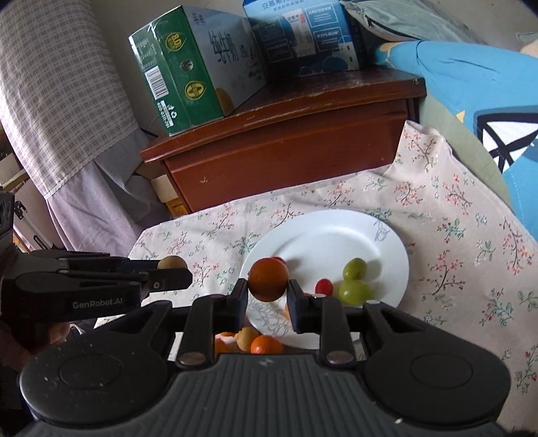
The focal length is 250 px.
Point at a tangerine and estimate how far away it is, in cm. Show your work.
Position in the image: (268, 279)
Endpoints: (265, 257), (271, 301)
Apparent size = sqrt((271 - 265)^2 + (301 - 257)^2) = 44 px
Physical size ≈ 2.6 cm
Distance = focal length * physical size / apparent size = 250 * 2.6 / 44 = 14.8 cm
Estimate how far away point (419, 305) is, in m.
0.214
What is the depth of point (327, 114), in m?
0.347
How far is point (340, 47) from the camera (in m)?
0.419
